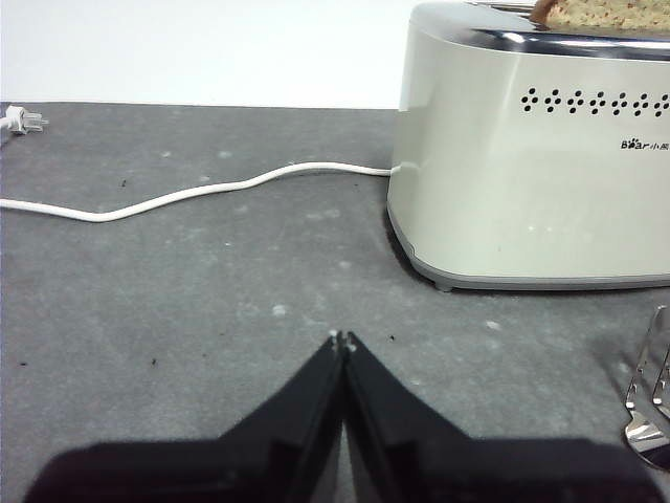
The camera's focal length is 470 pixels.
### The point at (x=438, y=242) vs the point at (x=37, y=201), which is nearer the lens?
The point at (x=438, y=242).

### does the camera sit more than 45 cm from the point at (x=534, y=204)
No.

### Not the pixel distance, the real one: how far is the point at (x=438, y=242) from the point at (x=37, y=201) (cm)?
36.5 cm.

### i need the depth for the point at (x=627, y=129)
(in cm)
27.9 cm.

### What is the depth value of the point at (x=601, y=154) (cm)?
28.6 cm.

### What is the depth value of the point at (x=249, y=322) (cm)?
31.6 cm.

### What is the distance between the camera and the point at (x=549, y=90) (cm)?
26.5 cm.

